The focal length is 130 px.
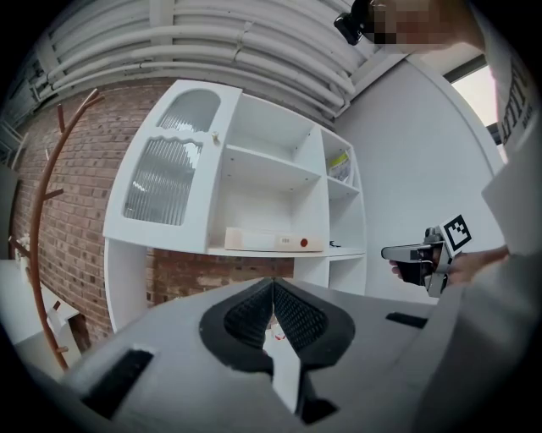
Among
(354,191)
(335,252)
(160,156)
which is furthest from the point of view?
(354,191)

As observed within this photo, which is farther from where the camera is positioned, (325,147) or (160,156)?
(325,147)

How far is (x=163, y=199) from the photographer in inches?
10.35

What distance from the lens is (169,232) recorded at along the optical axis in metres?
0.254

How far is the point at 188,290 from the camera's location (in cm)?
49.3

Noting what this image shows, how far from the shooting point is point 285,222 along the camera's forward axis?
668 millimetres

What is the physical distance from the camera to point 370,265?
74.8 cm

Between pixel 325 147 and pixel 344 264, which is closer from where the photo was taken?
pixel 344 264

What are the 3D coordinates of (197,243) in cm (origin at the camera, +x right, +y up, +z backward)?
(-17.3, -6.5, -27.5)

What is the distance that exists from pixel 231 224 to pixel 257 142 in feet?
1.618

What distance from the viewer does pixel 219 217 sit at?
545mm

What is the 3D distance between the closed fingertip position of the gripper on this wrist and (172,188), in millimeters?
330

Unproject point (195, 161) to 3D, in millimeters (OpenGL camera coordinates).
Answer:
(-206, 147, -303)

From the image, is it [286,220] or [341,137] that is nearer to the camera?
[286,220]

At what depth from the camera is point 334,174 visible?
736mm

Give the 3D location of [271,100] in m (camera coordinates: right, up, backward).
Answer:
(0.004, 1.044, -0.918)

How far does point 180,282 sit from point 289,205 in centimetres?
67.4

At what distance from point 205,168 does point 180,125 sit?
191 mm

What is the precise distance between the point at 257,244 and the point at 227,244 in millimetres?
78

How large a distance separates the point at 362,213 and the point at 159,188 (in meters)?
0.814

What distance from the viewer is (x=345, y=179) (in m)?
0.600

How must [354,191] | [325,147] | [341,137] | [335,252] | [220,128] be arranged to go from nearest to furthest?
1. [220,128]
2. [335,252]
3. [354,191]
4. [325,147]
5. [341,137]

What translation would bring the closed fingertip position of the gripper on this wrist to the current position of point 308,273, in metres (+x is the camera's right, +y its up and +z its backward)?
(0.155, -0.198, -0.405)

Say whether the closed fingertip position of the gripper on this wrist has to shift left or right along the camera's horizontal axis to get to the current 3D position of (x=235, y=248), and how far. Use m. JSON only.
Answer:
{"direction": "left", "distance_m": 0.099}

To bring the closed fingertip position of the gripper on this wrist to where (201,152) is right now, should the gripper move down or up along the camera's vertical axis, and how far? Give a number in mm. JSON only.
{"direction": "up", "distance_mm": 230}

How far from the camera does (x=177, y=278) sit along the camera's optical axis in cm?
48.5

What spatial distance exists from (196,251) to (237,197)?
1.198 feet
